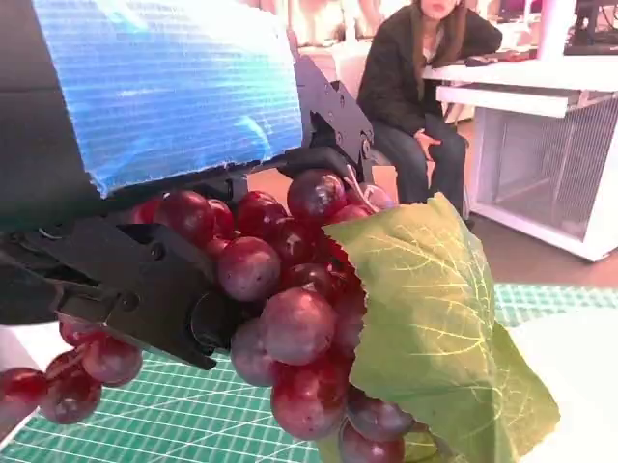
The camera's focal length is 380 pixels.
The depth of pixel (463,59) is 1.46 metres.
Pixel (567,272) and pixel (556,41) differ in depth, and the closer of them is pixel (556,41).
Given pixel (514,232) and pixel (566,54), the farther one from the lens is pixel (514,232).
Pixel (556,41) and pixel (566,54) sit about 0.14 metres from each other.
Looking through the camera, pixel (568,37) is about 1.37 metres away.
